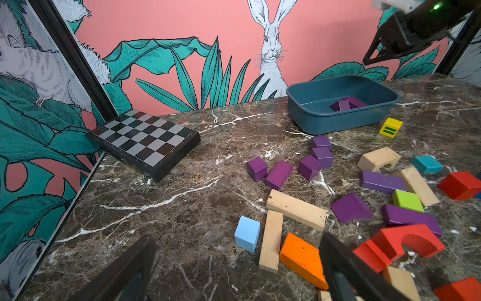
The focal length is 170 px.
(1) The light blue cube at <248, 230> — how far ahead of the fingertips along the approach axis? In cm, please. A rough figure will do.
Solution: I'd say 10 cm.
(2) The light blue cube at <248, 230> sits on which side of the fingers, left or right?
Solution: The light blue cube at <248, 230>? right.
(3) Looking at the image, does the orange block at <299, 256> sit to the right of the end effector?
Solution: yes
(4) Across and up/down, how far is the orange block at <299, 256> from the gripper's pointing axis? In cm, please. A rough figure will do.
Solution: It's 8 cm right and 12 cm down in the gripper's frame.
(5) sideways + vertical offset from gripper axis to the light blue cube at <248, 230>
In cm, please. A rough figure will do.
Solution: It's 2 cm right and 11 cm down.
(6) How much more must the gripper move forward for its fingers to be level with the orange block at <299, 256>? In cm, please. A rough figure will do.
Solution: 7 cm forward.
